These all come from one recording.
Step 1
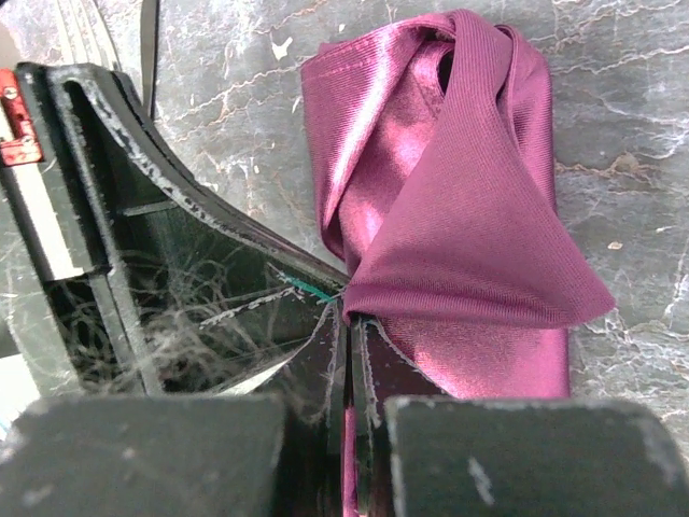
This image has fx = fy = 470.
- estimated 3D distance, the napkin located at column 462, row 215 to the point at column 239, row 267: 6.9 centimetres
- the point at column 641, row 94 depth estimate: 11.9 centimetres
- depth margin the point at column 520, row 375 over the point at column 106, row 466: 11.5 centimetres
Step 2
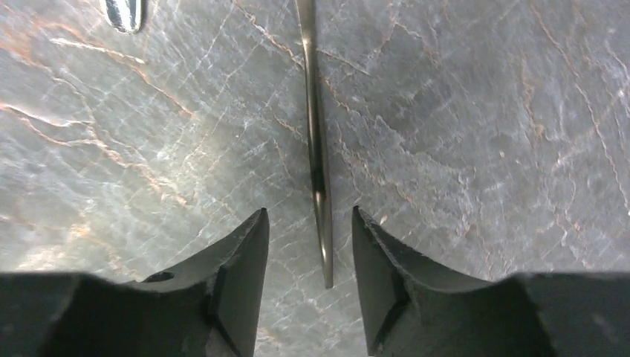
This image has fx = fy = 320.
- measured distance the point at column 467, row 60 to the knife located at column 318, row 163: 8.6 centimetres
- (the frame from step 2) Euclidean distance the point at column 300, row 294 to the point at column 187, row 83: 13.5 centimetres
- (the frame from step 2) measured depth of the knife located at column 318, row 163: 16.1 centimetres
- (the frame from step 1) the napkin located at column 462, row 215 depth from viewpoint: 12.7 centimetres
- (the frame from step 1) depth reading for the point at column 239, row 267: 14.6 centimetres
